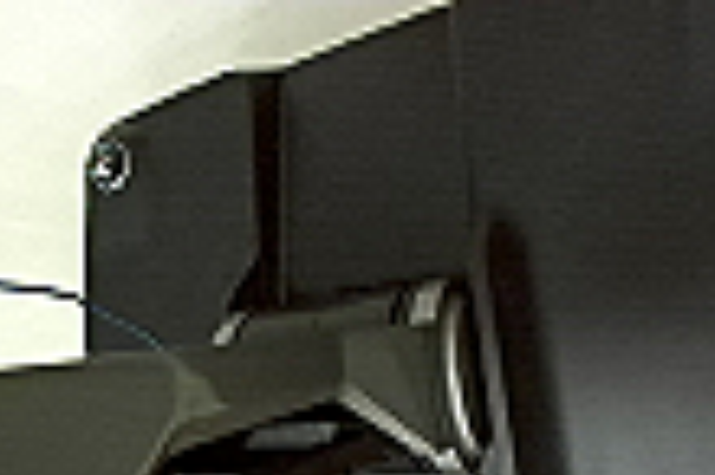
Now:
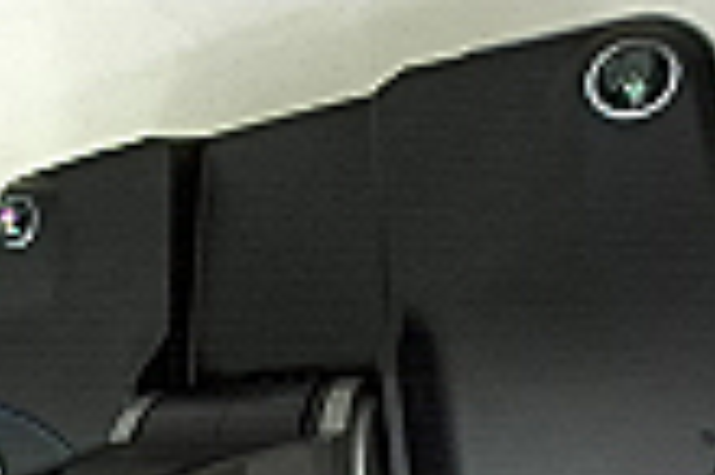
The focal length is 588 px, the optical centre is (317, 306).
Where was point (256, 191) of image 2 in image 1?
[335, 117]
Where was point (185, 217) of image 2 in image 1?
[267, 147]
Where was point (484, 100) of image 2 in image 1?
out of view
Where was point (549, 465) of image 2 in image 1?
[648, 358]
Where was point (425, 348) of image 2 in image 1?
[514, 248]
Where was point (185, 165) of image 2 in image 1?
[263, 98]
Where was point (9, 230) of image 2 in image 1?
[104, 174]
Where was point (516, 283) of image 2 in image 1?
[609, 176]
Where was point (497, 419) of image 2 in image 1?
[591, 315]
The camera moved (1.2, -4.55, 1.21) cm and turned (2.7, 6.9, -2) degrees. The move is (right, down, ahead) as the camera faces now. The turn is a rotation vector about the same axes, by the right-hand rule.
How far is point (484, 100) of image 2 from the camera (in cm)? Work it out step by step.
Same point in image 1: out of view, so can't triangulate
Depth ≈ 42.0 cm
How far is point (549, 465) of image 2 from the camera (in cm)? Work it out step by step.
Same point in image 1: (648, 358)
Lens distortion: small
Corrected for the turn = (648, 358) rotated by (-2.7, -6.9, 2) degrees = (559, 392)
Shift in y = 392 - 465 = -73 px
Pixels from centre = 392 - 306 = 86 px
Depth = (focal length · move down - pixels from centre · move ahead) / shift = (588 · (-4.55) - 86 · 1.21) / (-73) = (-2675.4 - 104.06) / (-73) = -2779.46 / (-73) = 38.1 cm
